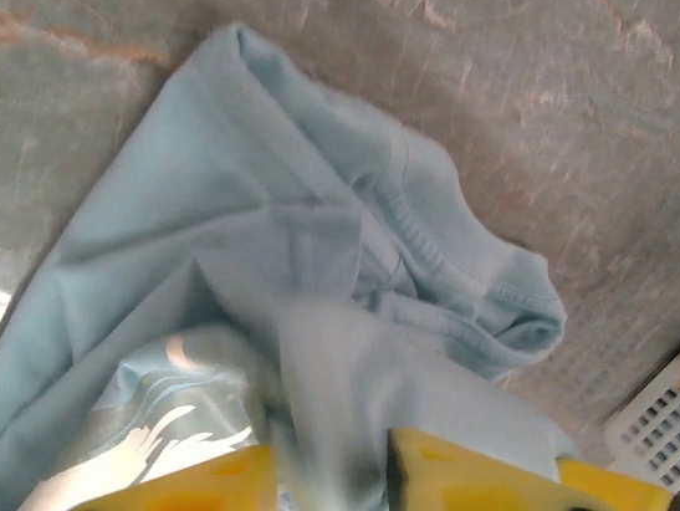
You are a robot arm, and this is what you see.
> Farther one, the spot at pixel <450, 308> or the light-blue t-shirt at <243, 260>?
spot at pixel <450, 308>
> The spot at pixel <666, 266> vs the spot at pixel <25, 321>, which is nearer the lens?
spot at pixel <25, 321>
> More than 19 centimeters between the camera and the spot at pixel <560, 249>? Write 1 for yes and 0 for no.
1
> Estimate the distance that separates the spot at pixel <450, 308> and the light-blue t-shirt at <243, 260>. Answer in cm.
10
